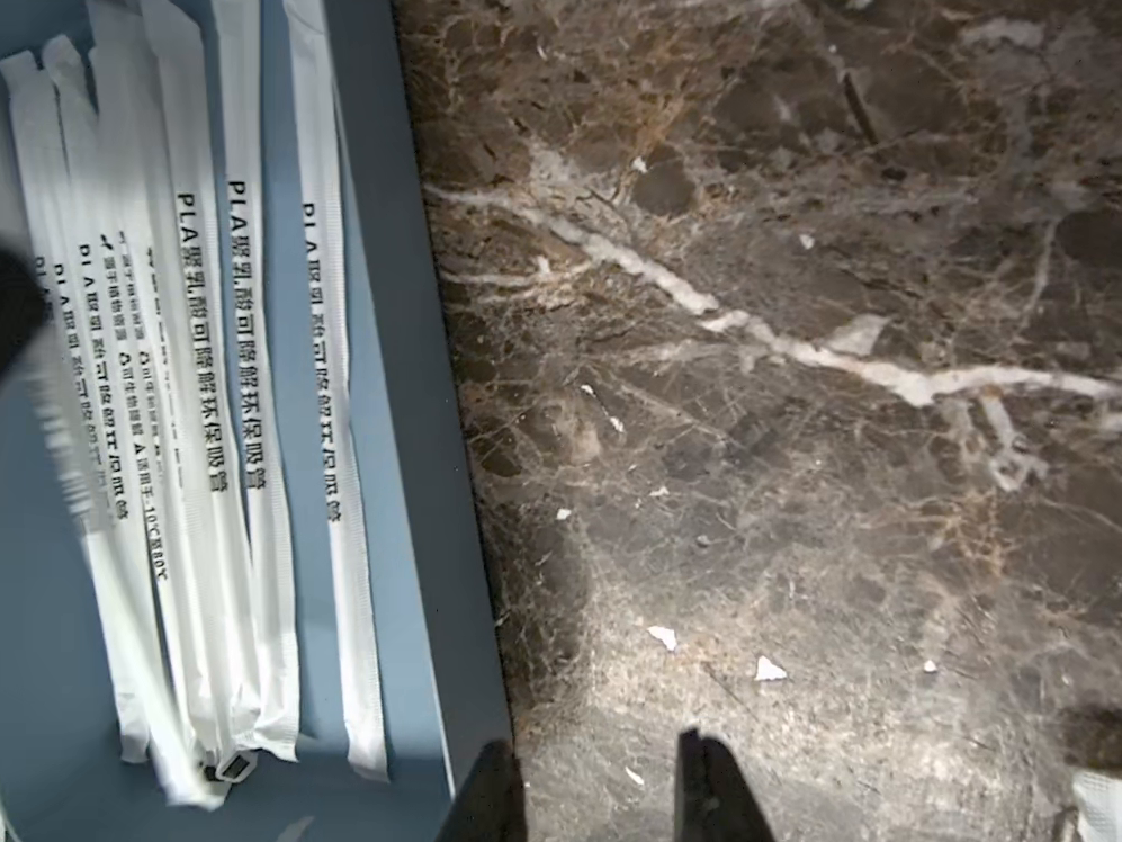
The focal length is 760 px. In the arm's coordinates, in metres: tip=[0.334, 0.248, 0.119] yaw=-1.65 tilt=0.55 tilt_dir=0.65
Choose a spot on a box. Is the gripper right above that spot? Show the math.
Box: at (36, 576)
Where the gripper would land: (754, 523)
Gap right in the picture: about -0.246 m
Gap up in the picture: about -0.041 m
Picture right, in the arm's axes = (cos(yaw), sin(yaw)) = (cos(-1.65), sin(-1.65)) = (-0.079, -0.997)
Picture up, in the arm's axes = (-sin(yaw), cos(yaw)) = (0.997, -0.079)
Move = gap right * picture right + gap up * picture up = -0.246 * (-0.079, -0.997) + (-0.041) * (0.997, -0.079) = (-0.021, 0.249) m
Goal = tip + move = (0.334, 0.248) + (-0.021, 0.249) = (0.313, 0.497) m
Length of the move = sqrt((-0.021)^2 + 0.249^2) = 0.250 m
Lined up (within 0.02 m)? 0.250 >= 0.02, so no
